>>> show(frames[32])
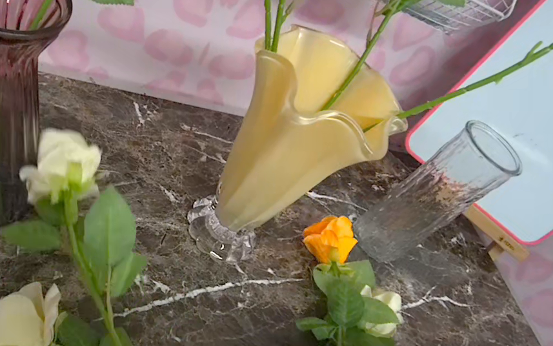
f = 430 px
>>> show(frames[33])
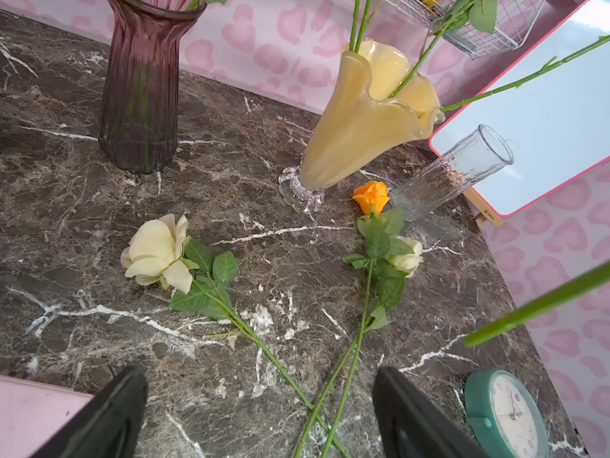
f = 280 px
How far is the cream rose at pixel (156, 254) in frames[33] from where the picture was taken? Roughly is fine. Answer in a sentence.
From the lens, the cream rose at pixel (156, 254) in frames[33] is about 0.29 meters away.

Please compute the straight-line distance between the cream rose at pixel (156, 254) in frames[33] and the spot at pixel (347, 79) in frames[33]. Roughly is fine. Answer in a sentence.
From the cream rose at pixel (156, 254) in frames[33] to the spot at pixel (347, 79) in frames[33] it is 0.29 meters.

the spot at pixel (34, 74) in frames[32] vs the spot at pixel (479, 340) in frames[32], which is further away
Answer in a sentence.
Of the spot at pixel (34, 74) in frames[32] and the spot at pixel (479, 340) in frames[32], the camera is farther from the spot at pixel (479, 340) in frames[32].

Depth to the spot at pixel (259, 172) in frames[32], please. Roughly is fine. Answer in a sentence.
The spot at pixel (259, 172) in frames[32] sits 0.43 meters from the camera.

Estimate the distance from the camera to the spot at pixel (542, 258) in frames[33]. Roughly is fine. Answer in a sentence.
Looking through the camera, the spot at pixel (542, 258) in frames[33] is about 0.78 meters away.

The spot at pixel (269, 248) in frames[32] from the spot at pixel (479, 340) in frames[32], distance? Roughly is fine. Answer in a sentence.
As the crow flies, the spot at pixel (269, 248) in frames[32] to the spot at pixel (479, 340) in frames[32] is 0.35 meters.

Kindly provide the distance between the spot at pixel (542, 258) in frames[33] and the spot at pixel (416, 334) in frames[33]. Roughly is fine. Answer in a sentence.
Between the spot at pixel (542, 258) in frames[33] and the spot at pixel (416, 334) in frames[33], the distance is 0.47 meters.

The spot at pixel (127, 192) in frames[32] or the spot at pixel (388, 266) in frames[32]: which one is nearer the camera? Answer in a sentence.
Of the spot at pixel (127, 192) in frames[32] and the spot at pixel (388, 266) in frames[32], the shallower in depth is the spot at pixel (127, 192) in frames[32].

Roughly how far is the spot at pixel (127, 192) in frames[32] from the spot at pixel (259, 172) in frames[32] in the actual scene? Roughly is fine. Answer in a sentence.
The vector from the spot at pixel (127, 192) in frames[32] to the spot at pixel (259, 172) in frames[32] has a length of 0.18 meters.

